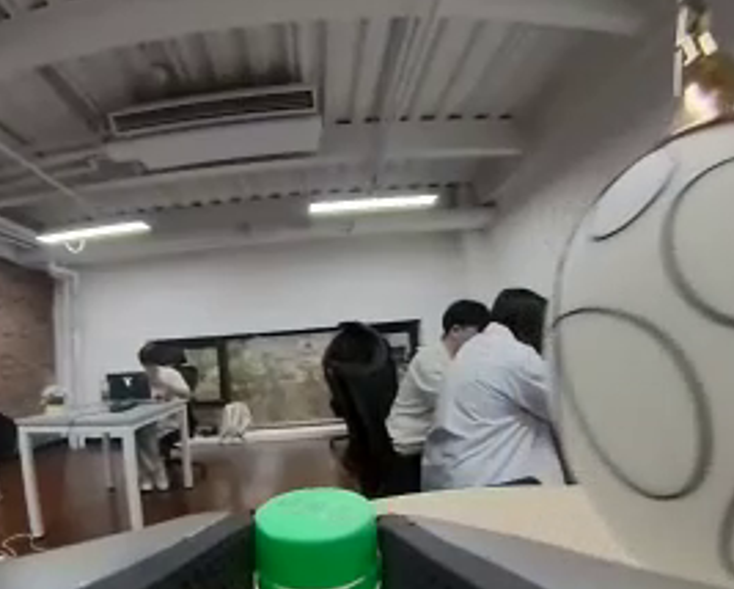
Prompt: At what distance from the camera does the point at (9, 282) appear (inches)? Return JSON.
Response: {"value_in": 149.2}

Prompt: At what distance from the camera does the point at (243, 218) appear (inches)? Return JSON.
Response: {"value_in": 186.0}

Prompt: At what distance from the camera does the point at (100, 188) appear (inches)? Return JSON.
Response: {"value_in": 127.0}

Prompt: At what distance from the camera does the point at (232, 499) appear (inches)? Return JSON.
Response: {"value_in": 116.5}

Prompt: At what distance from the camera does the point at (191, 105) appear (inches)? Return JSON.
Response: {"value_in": 98.4}

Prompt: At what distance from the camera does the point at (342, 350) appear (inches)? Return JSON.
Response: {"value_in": 51.5}

